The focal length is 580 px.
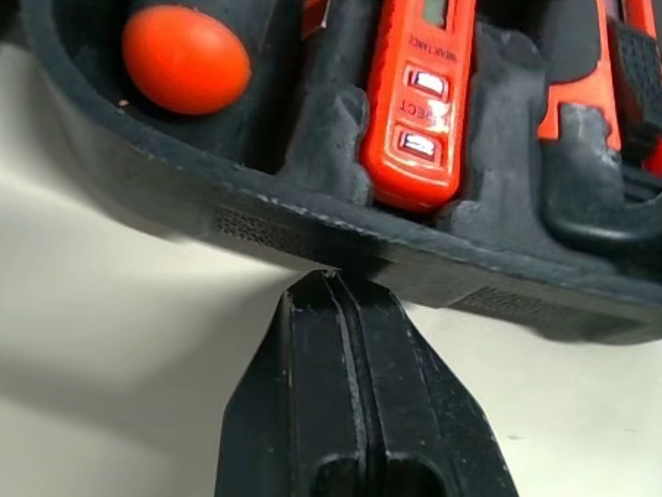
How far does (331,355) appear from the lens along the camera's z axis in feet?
0.230

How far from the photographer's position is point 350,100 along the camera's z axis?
0.098 m

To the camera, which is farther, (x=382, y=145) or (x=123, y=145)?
(x=382, y=145)

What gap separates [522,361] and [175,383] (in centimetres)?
6.5

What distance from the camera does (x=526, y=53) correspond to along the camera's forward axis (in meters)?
0.117

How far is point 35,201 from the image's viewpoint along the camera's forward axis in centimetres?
9.5

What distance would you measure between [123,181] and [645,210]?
0.090 meters

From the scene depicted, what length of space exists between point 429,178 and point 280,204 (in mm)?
30

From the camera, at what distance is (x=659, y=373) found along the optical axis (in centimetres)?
12.1

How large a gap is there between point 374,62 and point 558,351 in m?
0.066

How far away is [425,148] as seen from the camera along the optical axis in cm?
9.8

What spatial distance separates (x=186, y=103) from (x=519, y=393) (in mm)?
79

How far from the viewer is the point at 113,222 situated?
98 millimetres

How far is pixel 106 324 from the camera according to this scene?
0.301 ft

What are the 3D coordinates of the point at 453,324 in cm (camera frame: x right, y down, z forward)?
(2.3, 1.4, 11.0)

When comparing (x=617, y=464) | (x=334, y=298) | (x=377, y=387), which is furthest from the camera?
(x=617, y=464)

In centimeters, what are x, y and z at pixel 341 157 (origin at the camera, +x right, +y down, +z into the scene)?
(0.2, -1.5, 9.4)

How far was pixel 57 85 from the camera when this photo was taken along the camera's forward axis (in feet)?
0.245

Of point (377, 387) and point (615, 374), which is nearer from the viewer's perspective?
point (377, 387)

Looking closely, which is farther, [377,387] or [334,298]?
[334,298]

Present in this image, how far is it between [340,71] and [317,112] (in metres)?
0.012

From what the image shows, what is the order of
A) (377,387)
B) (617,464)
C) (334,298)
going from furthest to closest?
(617,464), (334,298), (377,387)

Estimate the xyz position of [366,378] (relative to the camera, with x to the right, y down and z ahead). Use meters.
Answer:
(0.004, 0.015, 0.067)
